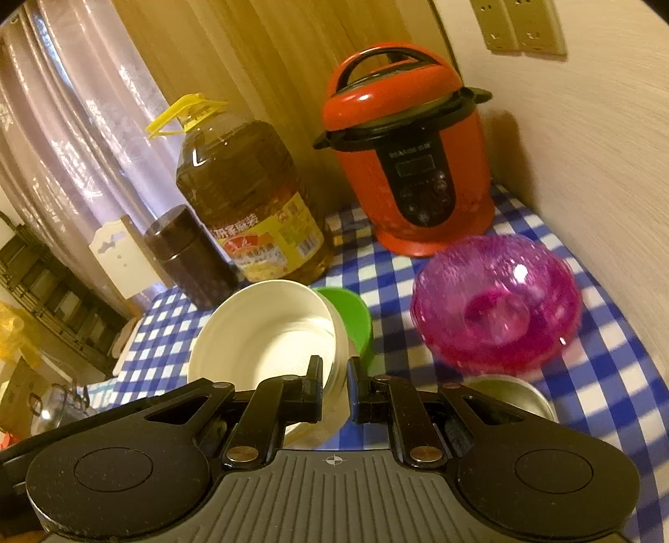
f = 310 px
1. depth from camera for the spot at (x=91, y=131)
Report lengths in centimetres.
About 107.3 centimetres from the camera.
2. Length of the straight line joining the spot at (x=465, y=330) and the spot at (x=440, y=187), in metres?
I'd say 0.169 metres.
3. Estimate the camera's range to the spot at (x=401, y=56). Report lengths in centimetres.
It's roughly 35.1 centimetres from the lens.
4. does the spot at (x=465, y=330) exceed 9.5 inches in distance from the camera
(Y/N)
Y
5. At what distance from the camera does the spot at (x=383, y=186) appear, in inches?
It's about 14.4 inches away.
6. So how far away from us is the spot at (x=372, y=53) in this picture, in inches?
About 12.7 inches from the camera.
